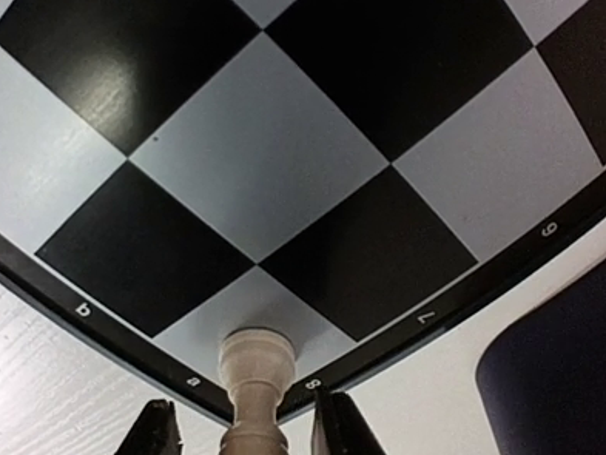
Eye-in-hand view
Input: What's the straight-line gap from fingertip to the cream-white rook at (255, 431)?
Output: 0.8 cm.
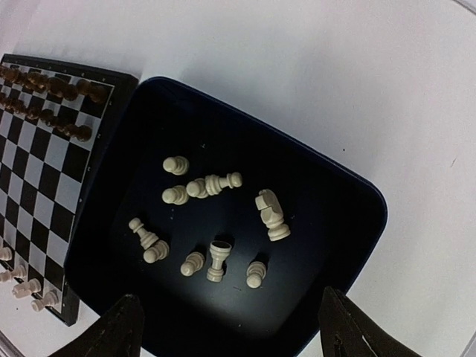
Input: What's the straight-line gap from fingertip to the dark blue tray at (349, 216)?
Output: 13.2 cm.
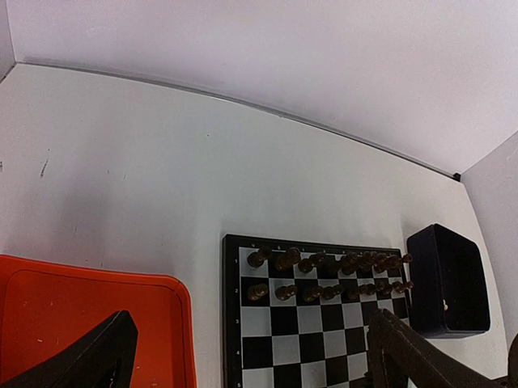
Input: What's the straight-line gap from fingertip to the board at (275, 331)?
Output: 18.9 cm.
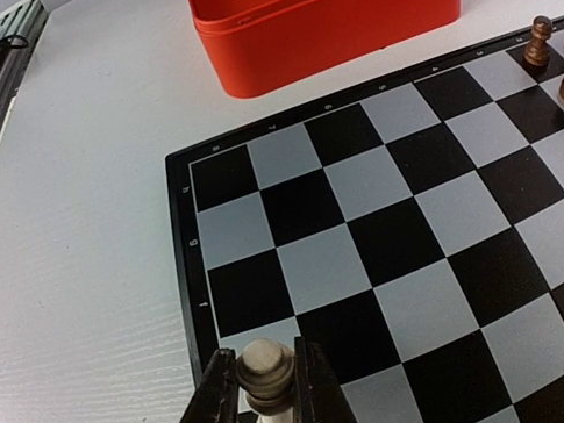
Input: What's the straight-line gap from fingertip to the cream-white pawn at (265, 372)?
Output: 1.1 cm.
